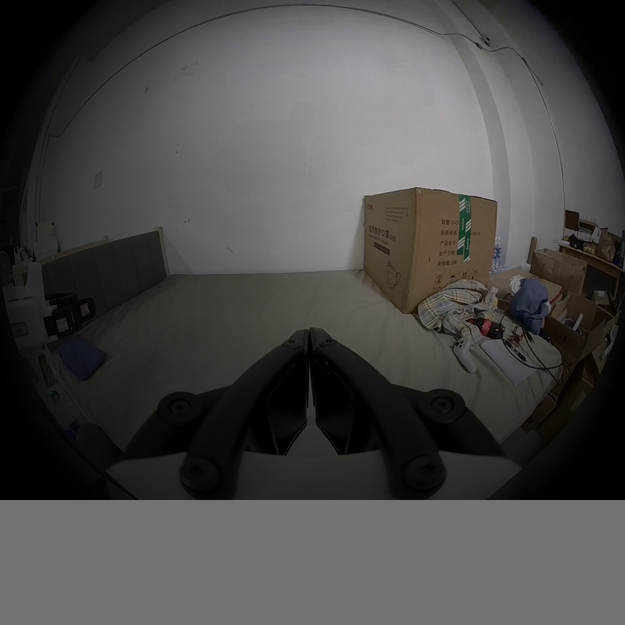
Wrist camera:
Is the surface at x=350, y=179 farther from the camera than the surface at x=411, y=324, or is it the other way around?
the surface at x=350, y=179

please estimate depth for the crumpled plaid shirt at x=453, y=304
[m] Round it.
about 0.55 m

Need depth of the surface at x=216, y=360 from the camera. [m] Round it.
about 0.44 m

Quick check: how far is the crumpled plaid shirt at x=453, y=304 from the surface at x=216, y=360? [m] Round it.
about 0.83 m

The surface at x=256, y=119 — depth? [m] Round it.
about 1.01 m

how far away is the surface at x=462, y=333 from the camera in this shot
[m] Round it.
about 0.43 m

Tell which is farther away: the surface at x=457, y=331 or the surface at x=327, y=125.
the surface at x=327, y=125

